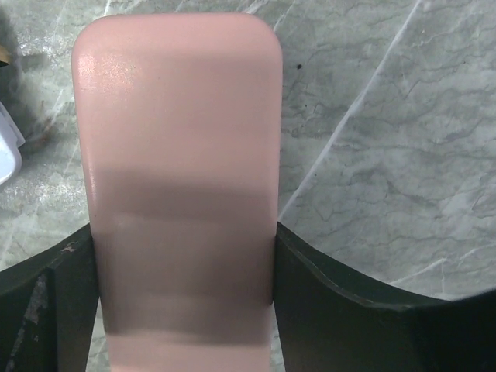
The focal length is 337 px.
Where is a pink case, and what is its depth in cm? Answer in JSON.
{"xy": [178, 138], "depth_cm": 10.8}
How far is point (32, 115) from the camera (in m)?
0.139
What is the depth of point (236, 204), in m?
0.114
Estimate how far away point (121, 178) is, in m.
0.112
